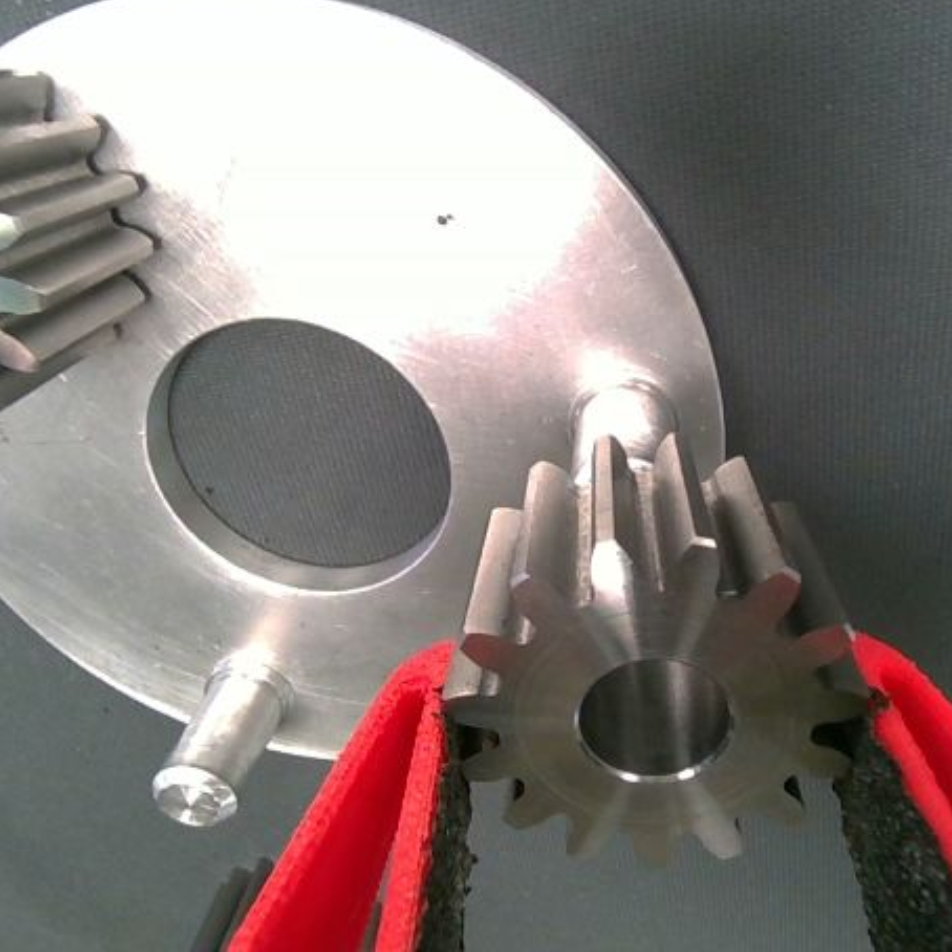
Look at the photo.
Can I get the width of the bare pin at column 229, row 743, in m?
0.013 m
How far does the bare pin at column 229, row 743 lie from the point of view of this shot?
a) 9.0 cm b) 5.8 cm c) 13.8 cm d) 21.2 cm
c
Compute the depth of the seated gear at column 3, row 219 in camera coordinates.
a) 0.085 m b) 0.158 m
a
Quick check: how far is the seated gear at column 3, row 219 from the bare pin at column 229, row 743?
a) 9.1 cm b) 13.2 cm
a
